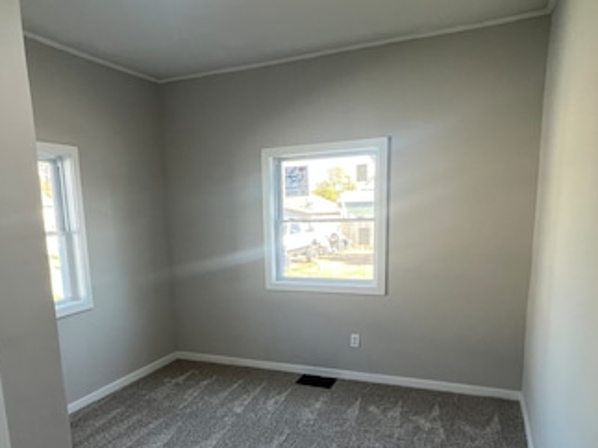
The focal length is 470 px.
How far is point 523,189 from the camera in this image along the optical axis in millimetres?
3579

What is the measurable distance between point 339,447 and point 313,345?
138 cm

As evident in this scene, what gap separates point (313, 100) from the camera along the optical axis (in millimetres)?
4113

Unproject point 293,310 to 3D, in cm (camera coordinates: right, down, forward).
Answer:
(-6, 82, 425)

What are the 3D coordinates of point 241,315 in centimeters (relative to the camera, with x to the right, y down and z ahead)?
(-57, 91, 443)

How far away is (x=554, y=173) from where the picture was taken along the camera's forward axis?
2.75m

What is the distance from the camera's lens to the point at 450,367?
3788mm

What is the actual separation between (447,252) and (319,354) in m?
1.41

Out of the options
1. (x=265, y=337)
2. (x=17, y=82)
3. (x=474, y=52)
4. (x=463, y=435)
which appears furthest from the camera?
(x=265, y=337)

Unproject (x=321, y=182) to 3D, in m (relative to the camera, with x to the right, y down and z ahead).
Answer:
(0.17, -0.32, 4.22)

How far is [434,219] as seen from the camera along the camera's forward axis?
3804mm

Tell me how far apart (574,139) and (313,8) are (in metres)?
1.76

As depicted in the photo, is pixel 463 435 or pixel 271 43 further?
pixel 271 43

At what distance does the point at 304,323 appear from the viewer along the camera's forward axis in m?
4.22

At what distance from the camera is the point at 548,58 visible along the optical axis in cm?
340

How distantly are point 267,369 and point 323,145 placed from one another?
82.2 inches

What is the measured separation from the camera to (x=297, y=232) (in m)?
4.33

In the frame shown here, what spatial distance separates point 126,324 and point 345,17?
2947 millimetres

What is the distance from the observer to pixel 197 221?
4527 mm

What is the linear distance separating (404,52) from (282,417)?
2.85m

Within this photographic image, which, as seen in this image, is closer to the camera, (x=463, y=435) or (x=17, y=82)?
(x=17, y=82)

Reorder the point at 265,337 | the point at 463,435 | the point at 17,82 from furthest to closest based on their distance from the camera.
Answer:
the point at 265,337, the point at 463,435, the point at 17,82

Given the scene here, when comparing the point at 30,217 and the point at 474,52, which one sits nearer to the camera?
the point at 30,217
